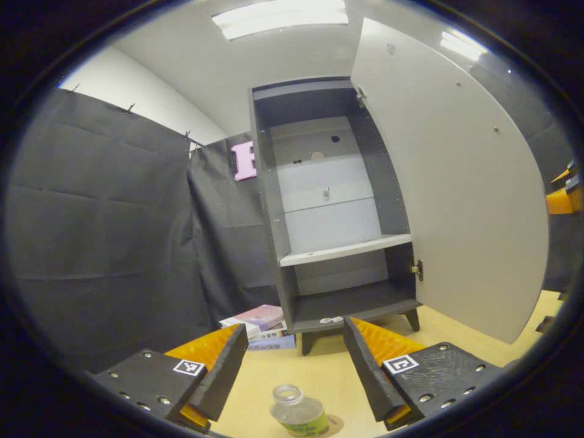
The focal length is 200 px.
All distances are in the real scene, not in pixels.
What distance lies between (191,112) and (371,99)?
2520mm

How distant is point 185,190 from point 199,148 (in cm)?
47.8

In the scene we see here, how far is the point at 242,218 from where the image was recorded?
1.13m

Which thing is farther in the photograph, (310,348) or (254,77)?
(254,77)

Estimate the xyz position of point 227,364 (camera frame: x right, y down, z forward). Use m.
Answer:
(-0.037, 0.095, 0.077)

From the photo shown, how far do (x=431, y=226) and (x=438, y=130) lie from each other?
0.23 m

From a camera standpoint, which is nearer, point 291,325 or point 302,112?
point 291,325

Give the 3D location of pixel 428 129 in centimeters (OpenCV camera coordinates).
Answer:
(26.7, -19.7, 27.1)

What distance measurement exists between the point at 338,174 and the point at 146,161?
1097 millimetres

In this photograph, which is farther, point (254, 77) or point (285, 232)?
point (254, 77)

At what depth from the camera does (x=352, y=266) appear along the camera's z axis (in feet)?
2.32

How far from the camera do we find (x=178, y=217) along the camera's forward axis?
105.8 cm

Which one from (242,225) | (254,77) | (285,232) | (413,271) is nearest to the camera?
(413,271)

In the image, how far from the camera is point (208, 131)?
2.36 m

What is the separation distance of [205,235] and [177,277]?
0.34 m

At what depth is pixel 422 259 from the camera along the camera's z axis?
15.32 inches

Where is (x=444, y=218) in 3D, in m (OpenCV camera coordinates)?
(0.296, -0.002, 0.294)

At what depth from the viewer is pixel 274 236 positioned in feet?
1.58

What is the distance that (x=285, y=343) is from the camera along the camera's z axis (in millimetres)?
536

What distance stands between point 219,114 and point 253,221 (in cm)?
241.3

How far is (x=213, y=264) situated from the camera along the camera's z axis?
1.07 meters

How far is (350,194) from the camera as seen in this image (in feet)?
2.44

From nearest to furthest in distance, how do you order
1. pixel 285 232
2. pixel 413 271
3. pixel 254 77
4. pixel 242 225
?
1. pixel 413 271
2. pixel 285 232
3. pixel 242 225
4. pixel 254 77
